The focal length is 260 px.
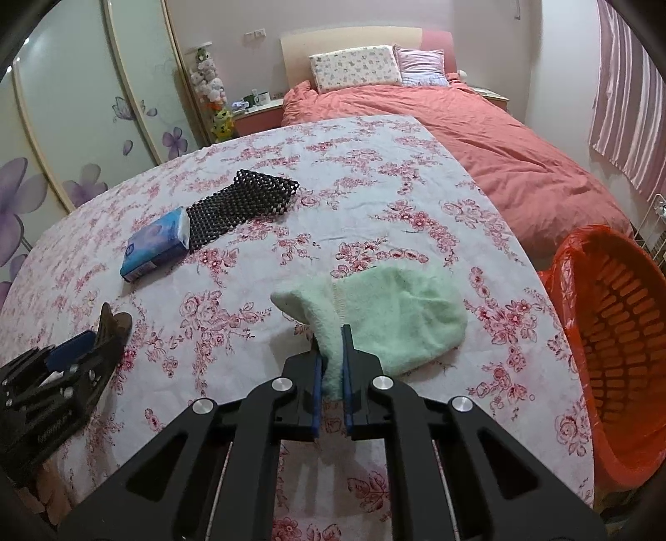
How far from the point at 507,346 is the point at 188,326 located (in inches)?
7.68

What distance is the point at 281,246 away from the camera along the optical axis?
0.184 m

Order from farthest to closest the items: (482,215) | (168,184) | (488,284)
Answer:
(168,184)
(482,215)
(488,284)

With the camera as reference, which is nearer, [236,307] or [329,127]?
[236,307]

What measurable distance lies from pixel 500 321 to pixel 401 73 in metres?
2.152

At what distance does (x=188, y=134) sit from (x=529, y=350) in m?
2.333

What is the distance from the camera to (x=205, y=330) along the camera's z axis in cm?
14.5

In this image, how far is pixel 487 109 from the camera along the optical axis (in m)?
1.143

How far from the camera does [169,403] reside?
0.114 meters

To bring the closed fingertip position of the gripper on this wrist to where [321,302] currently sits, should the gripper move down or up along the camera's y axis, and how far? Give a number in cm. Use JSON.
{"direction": "up", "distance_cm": 2.2}

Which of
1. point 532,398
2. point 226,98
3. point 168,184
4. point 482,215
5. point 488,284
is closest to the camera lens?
point 532,398

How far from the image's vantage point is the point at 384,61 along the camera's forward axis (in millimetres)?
1455

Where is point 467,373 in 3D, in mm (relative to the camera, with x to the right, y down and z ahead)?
(68, 52, 110)

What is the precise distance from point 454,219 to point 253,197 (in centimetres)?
17.3

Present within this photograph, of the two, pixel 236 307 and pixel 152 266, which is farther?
pixel 152 266

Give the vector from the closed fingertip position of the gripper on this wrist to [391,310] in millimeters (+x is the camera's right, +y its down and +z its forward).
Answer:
(29, -16, 1)

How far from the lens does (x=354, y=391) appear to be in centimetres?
7.3

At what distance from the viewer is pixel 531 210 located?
0.529m

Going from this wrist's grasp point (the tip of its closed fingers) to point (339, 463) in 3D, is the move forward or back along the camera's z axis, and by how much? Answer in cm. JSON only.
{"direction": "back", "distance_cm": 3.7}

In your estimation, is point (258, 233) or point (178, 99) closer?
point (258, 233)

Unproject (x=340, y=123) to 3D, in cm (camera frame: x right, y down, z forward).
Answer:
(1.1, -22.3, 34.4)

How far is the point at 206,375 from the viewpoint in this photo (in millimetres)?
126

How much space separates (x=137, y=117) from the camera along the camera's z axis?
1.014 metres

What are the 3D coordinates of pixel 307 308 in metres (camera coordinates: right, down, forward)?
(-0.011, 0.017, 0.114)

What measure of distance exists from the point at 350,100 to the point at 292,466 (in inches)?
66.44

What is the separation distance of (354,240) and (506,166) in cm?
85.3

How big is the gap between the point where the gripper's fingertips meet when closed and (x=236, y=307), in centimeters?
6.8
